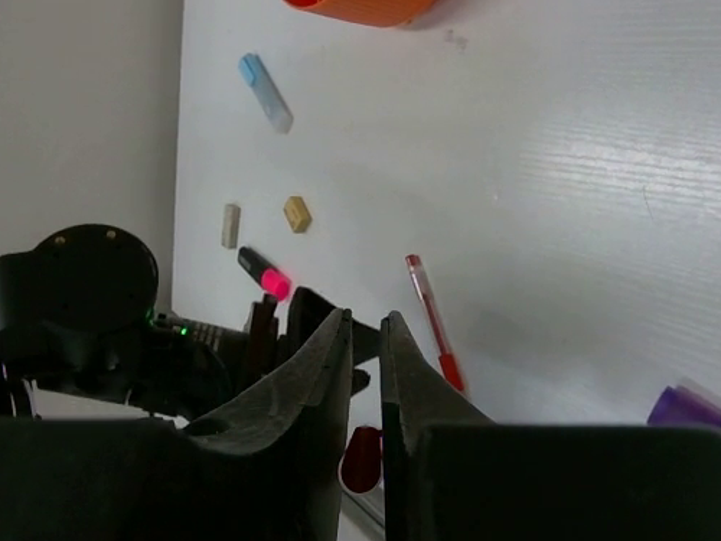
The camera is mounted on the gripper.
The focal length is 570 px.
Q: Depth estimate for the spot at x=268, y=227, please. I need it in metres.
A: Close to 0.647 m.
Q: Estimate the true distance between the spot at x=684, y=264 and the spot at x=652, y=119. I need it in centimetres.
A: Close to 8.1 cm.
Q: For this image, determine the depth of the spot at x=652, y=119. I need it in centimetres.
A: 29.9 cm.
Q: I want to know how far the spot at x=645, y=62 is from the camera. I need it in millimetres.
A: Maybe 300 mm.
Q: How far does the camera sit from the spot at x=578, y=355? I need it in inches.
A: 13.6 in, roughly.
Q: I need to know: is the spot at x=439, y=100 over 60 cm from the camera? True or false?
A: False.
